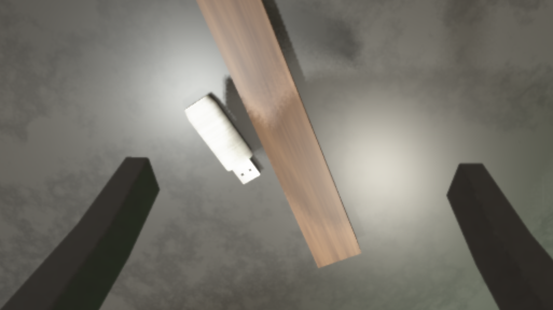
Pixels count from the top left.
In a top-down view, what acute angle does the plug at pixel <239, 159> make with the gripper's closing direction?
57 degrees

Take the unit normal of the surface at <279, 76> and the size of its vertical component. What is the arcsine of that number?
90 degrees

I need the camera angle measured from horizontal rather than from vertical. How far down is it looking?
69 degrees

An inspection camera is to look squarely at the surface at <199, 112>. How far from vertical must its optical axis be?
4 degrees

